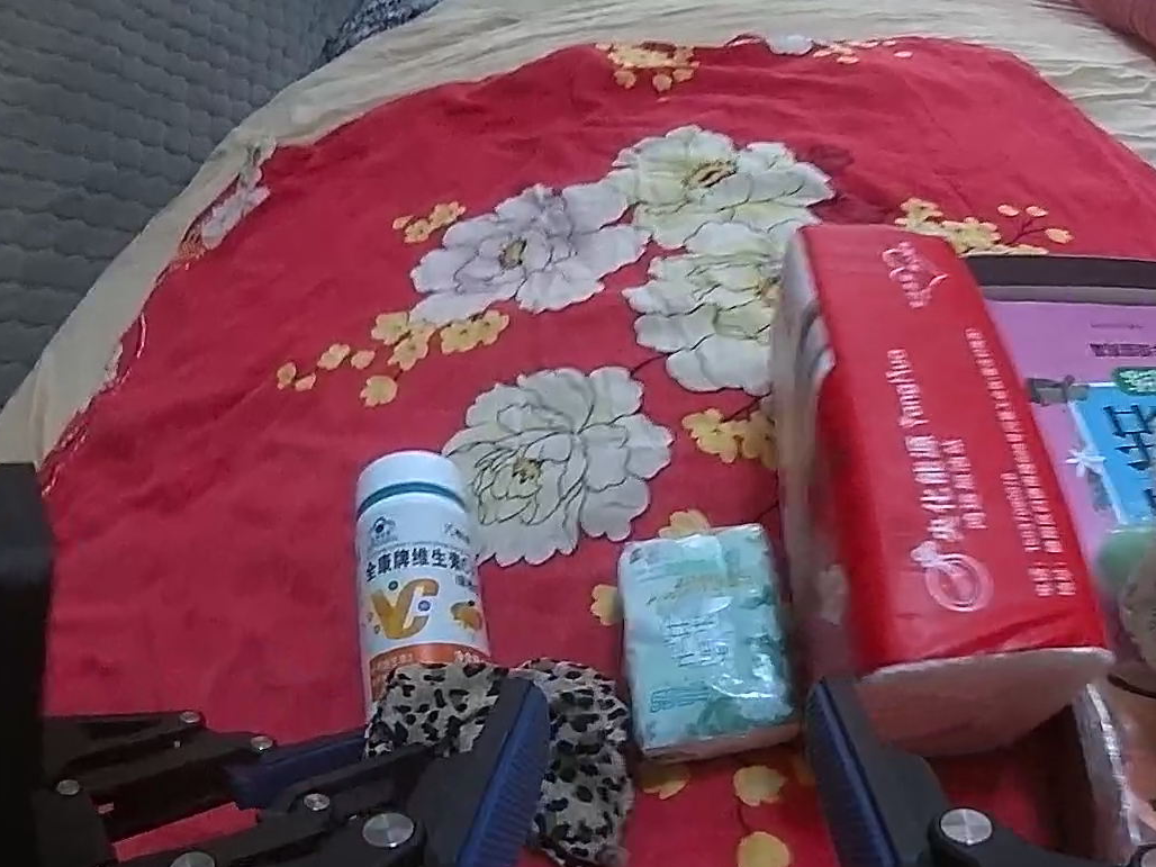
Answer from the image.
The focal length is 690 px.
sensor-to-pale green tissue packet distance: 0.226 m
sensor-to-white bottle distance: 0.245 m
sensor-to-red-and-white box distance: 0.163 m
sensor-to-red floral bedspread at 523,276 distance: 0.402 m
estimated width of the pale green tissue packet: 0.050 m
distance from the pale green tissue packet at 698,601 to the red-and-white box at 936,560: 0.087 m
